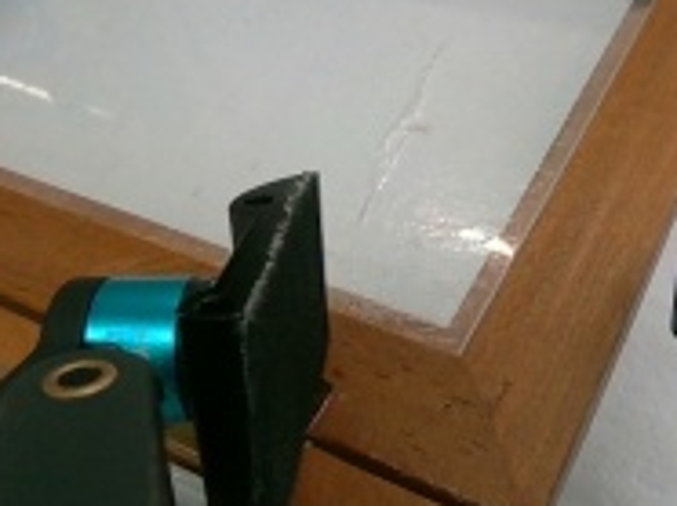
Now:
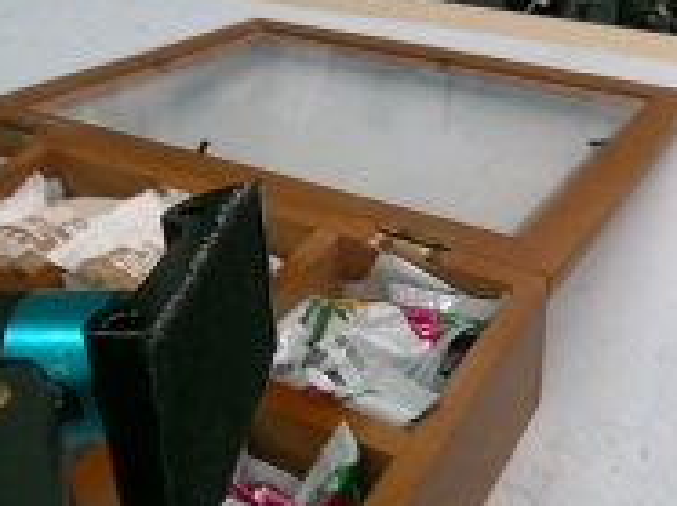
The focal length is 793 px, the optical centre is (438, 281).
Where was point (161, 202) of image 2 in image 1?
out of view
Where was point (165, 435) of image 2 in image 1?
on the gripper
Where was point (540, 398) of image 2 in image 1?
out of view
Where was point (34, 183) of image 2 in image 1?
out of view
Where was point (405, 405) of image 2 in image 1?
out of view
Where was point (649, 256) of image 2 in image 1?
out of view
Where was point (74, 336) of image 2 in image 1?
on the gripper
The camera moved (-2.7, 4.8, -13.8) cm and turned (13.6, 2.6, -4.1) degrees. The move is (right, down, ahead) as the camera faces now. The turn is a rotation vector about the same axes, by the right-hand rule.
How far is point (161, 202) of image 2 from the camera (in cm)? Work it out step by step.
In image 1: out of view, so can't triangulate
Depth ≈ 24.9 cm
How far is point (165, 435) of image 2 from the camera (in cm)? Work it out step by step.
In image 1: it moves with the camera, so can't triangulate
Depth ≈ 7.8 cm
